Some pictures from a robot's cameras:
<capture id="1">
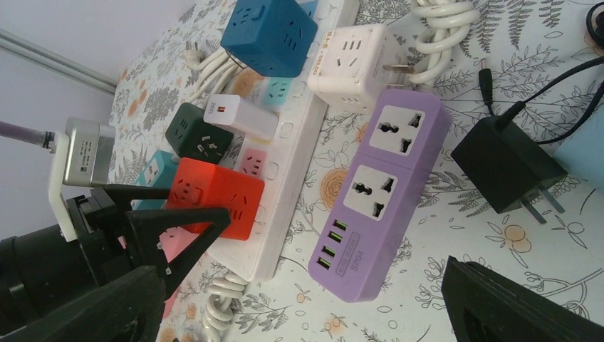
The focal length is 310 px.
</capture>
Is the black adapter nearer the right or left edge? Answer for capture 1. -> Right.
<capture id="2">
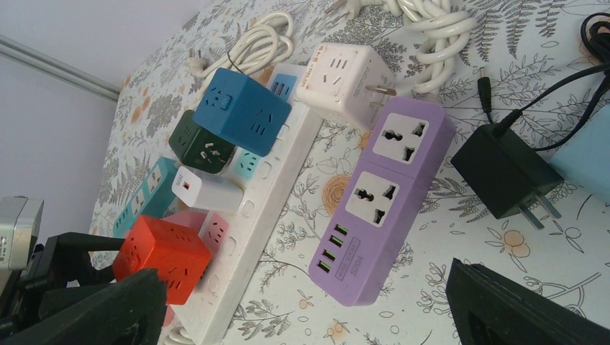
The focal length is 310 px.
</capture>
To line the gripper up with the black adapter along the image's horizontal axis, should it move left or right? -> Right.
